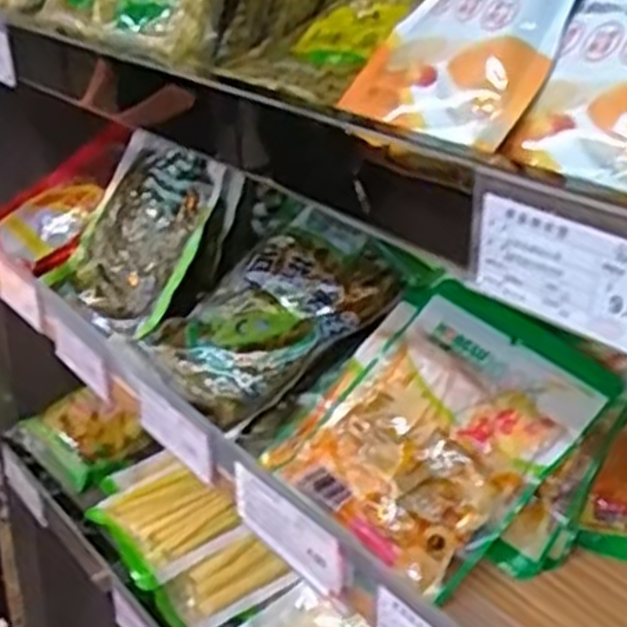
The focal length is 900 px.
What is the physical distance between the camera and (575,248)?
0.315 m

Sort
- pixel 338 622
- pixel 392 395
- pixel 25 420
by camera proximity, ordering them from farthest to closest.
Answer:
pixel 25 420 → pixel 338 622 → pixel 392 395

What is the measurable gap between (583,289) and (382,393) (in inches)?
9.87

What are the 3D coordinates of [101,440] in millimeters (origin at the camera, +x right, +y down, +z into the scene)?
(-229, 138, 966)

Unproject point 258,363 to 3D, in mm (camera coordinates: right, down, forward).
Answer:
(-38, 34, 619)

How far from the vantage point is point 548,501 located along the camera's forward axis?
0.512 metres

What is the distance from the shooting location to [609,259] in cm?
30.4

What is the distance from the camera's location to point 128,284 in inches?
29.37

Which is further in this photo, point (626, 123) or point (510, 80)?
point (510, 80)

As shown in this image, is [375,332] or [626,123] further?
[375,332]

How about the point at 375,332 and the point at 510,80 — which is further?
the point at 375,332

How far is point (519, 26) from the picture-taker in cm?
37.9

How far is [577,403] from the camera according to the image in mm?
508

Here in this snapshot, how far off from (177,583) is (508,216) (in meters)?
0.563

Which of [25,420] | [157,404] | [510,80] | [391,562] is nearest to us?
[510,80]

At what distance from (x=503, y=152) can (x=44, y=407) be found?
771mm

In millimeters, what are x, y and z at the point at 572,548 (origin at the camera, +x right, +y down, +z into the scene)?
(147, 133, 517)

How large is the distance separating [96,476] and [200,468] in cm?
37.2

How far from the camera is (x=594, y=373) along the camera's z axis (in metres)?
0.515

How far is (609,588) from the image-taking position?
50.4cm

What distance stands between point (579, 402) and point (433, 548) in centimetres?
11.5

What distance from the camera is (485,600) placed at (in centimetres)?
48.1

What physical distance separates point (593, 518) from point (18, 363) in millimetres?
674
